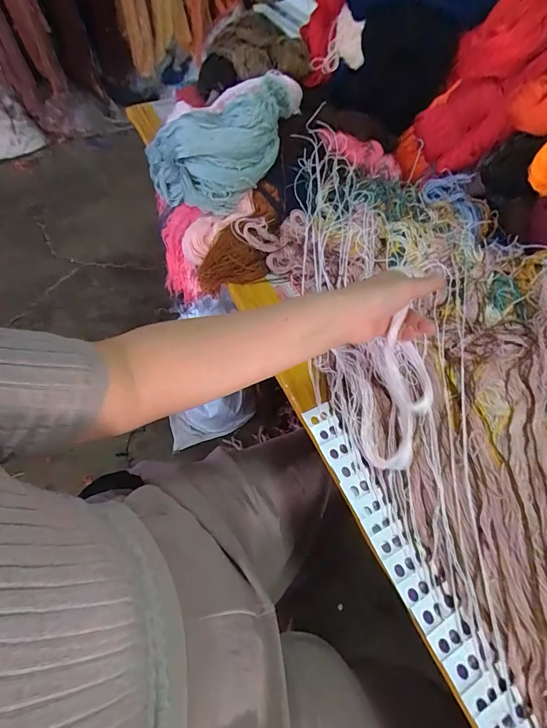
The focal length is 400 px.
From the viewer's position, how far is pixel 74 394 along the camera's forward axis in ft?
0.97

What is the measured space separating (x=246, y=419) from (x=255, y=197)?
673 mm

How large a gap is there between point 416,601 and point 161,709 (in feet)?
0.79

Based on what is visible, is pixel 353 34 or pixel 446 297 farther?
pixel 353 34

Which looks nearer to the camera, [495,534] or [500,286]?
[495,534]

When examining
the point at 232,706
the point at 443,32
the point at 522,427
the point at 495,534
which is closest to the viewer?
the point at 232,706

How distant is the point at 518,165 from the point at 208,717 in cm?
70.2

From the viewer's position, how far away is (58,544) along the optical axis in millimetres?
240

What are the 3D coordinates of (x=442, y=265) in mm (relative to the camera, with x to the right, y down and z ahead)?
(236, -138, 563)

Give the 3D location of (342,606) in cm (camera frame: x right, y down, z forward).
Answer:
(15.6, 54.8, 90.9)

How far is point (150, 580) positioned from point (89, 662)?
0.13 meters

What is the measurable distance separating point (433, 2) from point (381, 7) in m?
0.09

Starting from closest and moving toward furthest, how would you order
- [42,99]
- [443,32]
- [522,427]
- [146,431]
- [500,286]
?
[522,427] → [500,286] → [443,32] → [146,431] → [42,99]

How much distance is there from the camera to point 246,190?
2.108ft

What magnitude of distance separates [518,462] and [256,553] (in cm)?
34.2

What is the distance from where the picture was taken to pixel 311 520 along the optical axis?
64.4 cm

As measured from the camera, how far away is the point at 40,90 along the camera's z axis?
1888 millimetres

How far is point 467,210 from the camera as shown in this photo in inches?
23.83

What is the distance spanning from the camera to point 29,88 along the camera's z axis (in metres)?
1.88

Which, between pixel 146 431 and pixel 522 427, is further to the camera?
pixel 146 431

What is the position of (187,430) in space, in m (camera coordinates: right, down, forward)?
(-0.248, 0.194, 1.163)

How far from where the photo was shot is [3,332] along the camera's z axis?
10.91 inches

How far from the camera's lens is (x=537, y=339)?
1.610ft
